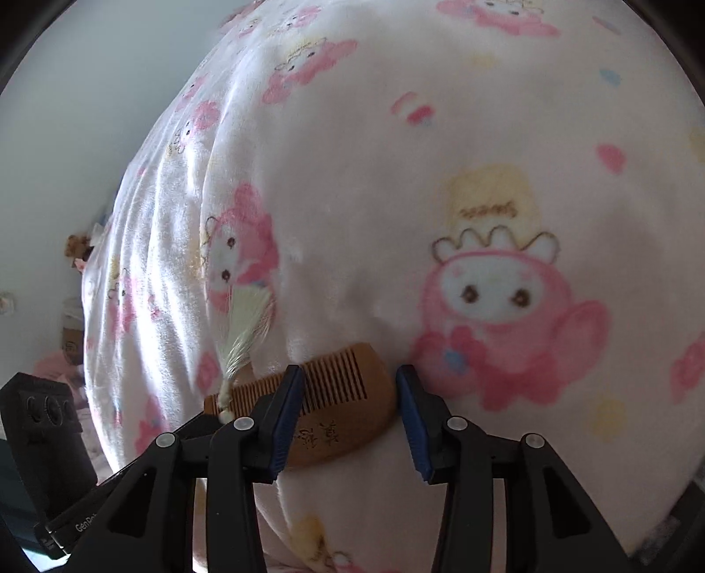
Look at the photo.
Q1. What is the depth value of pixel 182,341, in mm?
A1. It's roughly 178 mm from the lens.

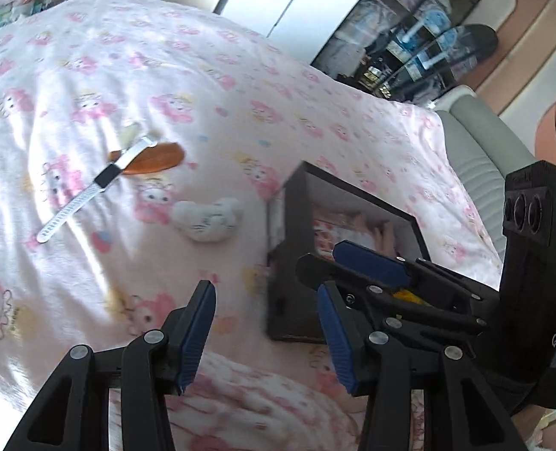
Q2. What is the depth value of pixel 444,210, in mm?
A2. It's roughly 772 mm from the lens.

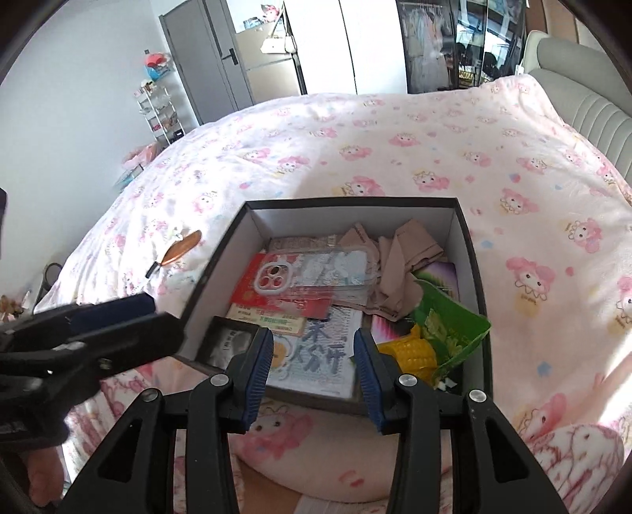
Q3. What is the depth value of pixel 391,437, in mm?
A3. It's roughly 196 mm from the lens.

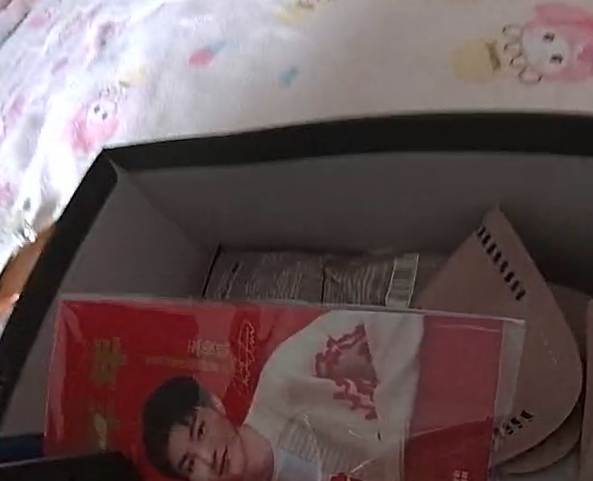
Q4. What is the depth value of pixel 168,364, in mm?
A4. It's roughly 148 mm from the lens.

